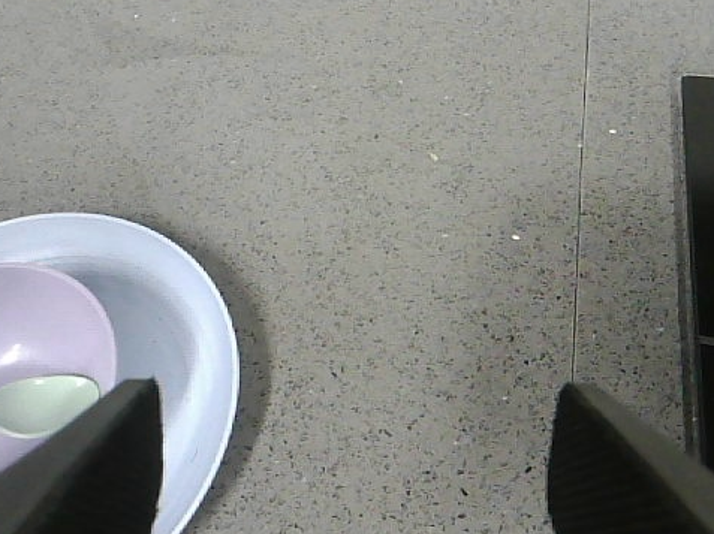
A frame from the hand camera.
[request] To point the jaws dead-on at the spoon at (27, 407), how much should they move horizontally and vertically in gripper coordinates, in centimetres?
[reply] left: 16.7 centimetres, down: 13.6 centimetres
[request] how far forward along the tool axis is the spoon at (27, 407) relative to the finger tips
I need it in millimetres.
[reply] about 224 millimetres
